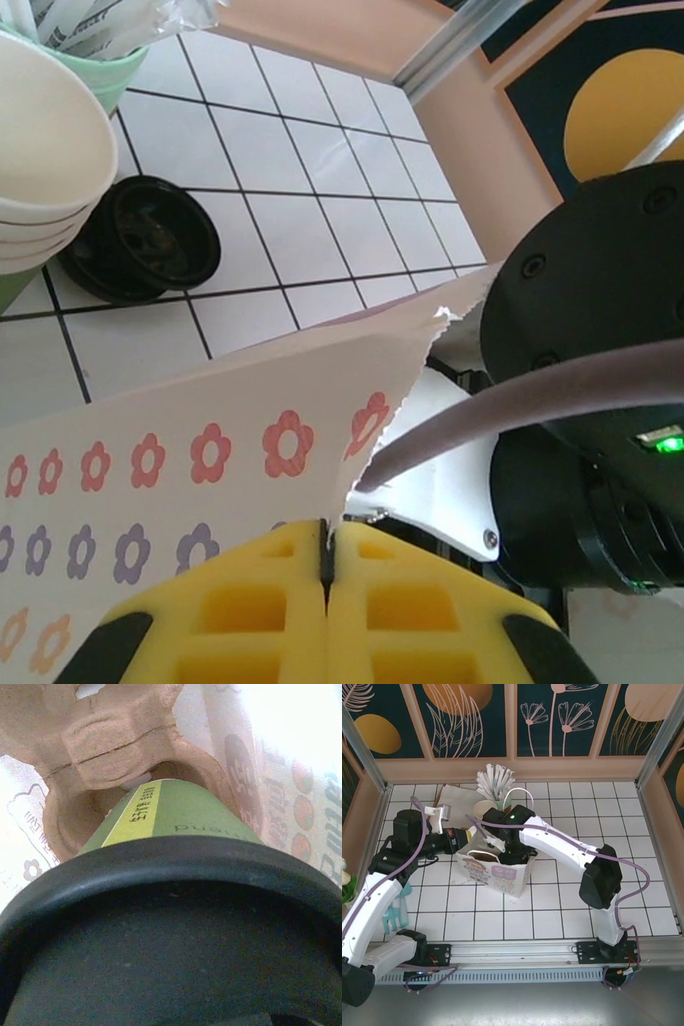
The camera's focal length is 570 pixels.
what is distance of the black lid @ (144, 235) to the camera 0.402 meters.
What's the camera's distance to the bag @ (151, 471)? 0.138 meters.
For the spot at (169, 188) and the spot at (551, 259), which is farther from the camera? The spot at (169, 188).
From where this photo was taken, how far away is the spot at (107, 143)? 0.248 meters.
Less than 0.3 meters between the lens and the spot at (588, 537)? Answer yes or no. Yes.
